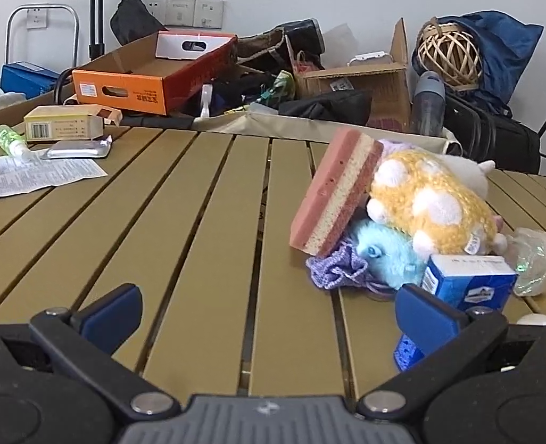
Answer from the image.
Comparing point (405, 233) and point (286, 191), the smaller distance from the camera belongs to point (405, 233).
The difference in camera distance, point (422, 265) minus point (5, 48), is -80.4 cm.
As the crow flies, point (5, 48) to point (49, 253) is 124.7 cm.
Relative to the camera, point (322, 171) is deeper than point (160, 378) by 9.2 cm.
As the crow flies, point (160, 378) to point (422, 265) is 18.6 cm.
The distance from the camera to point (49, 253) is 29.9 cm.
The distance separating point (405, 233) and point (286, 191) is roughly 20.8 cm.
